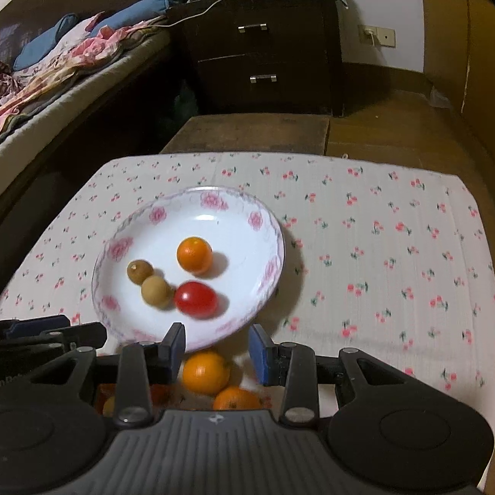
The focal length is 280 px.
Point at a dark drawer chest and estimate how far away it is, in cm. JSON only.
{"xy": [256, 55], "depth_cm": 76.0}
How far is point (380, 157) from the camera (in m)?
0.712
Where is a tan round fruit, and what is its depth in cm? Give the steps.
Pixel: (157, 293)
Opposite edges: (144, 280), (167, 303)
Apparent size = √((167 − 144)² + (303 − 280)²) = 33 px
Real size ≈ 3.0 cm
Depth = focal length × real size / apparent size = 280 × 3.0 / 33 = 25.5 cm
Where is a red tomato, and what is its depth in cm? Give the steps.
Pixel: (195, 299)
Opposite edges: (176, 291), (216, 307)
Apparent size = √((216 − 176)² + (307 − 291)²) = 43 px
Real size ≈ 3.6 cm
Depth = focal length × real size / apparent size = 280 × 3.6 / 43 = 23.4 cm
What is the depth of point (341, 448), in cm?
4.3
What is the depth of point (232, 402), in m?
0.179
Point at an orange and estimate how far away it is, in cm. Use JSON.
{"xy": [205, 373], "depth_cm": 19.2}
